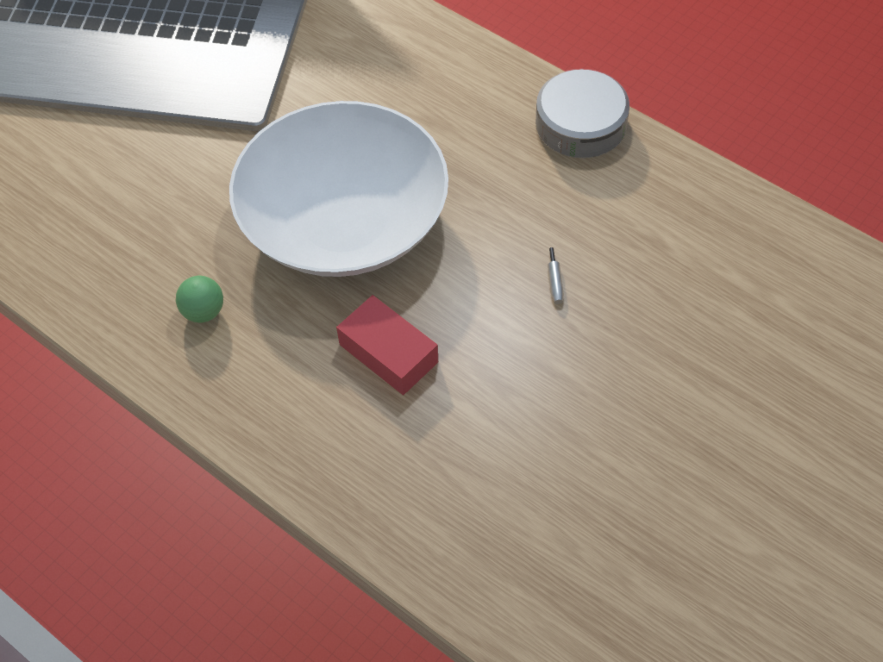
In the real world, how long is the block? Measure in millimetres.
79 millimetres

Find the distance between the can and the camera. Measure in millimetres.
1155 millimetres

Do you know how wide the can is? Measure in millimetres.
83 millimetres

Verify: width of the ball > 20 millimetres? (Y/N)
Y

